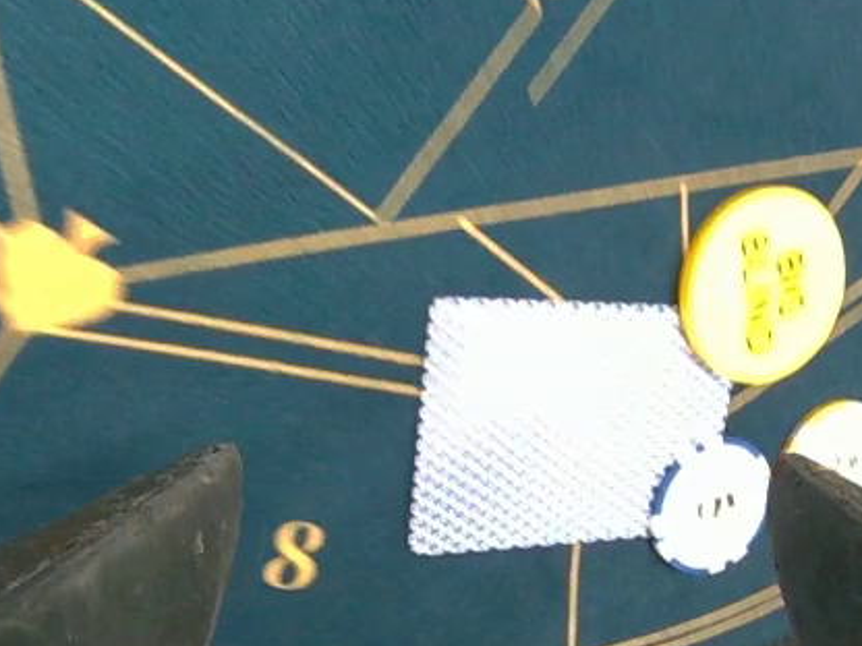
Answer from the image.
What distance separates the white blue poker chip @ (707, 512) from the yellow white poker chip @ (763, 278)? 6.7 centimeters.
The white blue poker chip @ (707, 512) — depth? 25.1 centimeters.
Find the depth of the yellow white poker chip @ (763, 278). 23.4 centimeters.
